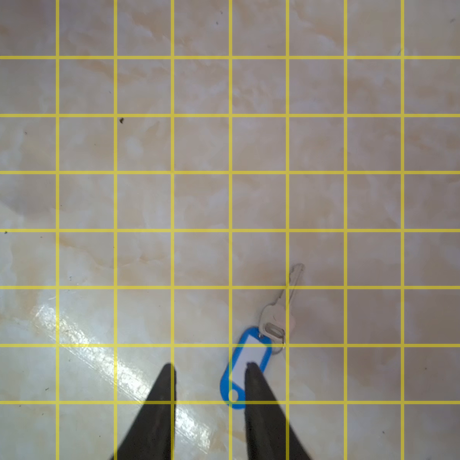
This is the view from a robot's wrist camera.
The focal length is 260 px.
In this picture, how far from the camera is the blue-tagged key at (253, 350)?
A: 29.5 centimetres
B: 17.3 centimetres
B

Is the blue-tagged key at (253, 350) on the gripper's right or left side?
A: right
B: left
A

